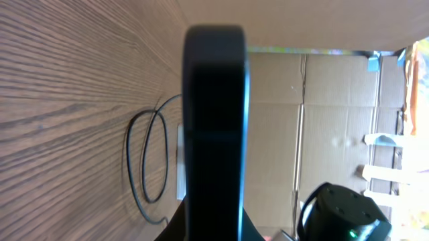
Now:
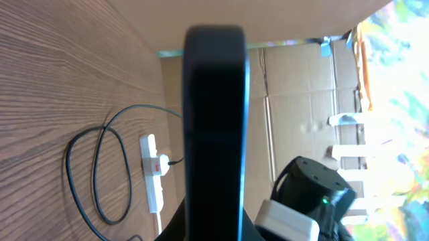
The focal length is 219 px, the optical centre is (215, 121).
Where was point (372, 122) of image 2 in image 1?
[413, 147]
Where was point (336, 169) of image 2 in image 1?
[363, 190]
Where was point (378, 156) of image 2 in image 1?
[413, 184]
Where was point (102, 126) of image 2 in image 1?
[154, 110]
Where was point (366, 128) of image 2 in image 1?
[405, 153]
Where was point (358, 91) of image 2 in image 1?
[403, 112]
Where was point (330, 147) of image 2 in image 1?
[361, 166]
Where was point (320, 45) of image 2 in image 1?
[367, 58]
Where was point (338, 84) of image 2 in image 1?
[381, 101]
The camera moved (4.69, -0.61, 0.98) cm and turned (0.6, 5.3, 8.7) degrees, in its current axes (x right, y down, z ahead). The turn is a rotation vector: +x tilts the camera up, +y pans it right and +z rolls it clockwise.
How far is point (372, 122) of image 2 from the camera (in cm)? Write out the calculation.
Same point in image 1: (413, 147)
Lens distortion: small
Corrected for the turn = (413, 147) rotated by (-0.6, -5.3, -8.7) degrees = (381, 121)
Shift in x = 381 - 372 = 9 px, too small to triangulate
Depth ≈ 97.7 cm
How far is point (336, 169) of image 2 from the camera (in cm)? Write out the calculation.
Same point in image 1: (363, 190)
Lens distortion: small
Corrected for the turn = (363, 190) rotated by (-0.6, -5.3, -8.7) degrees = (344, 168)
Shift in x = 344 - 336 = 8 px, too small to triangulate
Depth ≈ 99.2 cm
